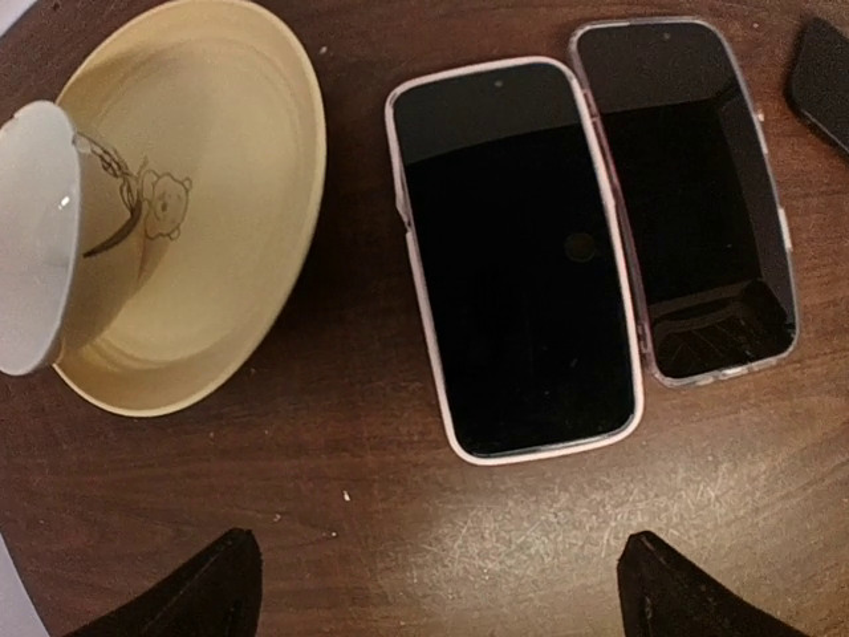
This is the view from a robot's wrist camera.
[request] The pink case less wide than 5 cm? Yes or no? Answer 'None' if you can't see it.
[reply] no
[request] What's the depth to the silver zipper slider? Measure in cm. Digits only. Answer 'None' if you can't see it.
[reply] None
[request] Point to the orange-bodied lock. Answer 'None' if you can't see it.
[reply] None
